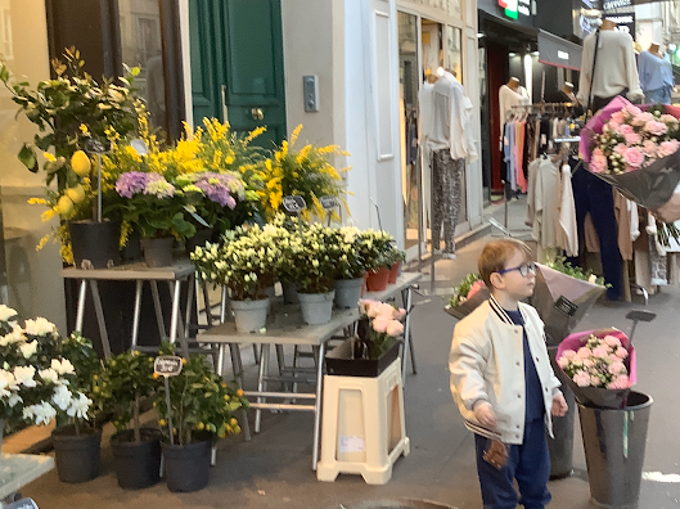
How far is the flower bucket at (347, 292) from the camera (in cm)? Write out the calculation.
Opposite edges: (349, 278), (349, 308)
Actual span ≈ 14.1 cm
Span in pixels = 308 − 278 = 30 px
Focal length ≈ 810 px
Distance from the camera = focal length × actual span / span in pixels = 810 × 14.1 / 30 = 380.7 cm
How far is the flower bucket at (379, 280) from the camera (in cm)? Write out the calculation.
Opposite edges: (380, 266), (380, 291)
Actual span ≈ 12.9 cm
Span in pixels = 291 − 266 = 25 px
Distance from the camera = focal length × actual span / span in pixels = 810 × 12.9 / 25 = 418.0 cm
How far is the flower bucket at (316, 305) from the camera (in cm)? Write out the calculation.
Opposite edges: (297, 295), (334, 295)
Actual span ≈ 15.9 cm
Span in pixels = 334 − 297 = 37 px
Distance from the camera = focal length × actual span / span in pixels = 810 × 15.9 / 37 = 348.1 cm
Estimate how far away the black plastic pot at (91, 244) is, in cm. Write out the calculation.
Opposite edges: (70, 244), (119, 244)
Actual span ≈ 21.6 cm
Span in pixels = 119 − 70 = 49 px
Distance from the camera = focal length × actual span / span in pixels = 810 × 21.6 / 49 = 357.1 cm
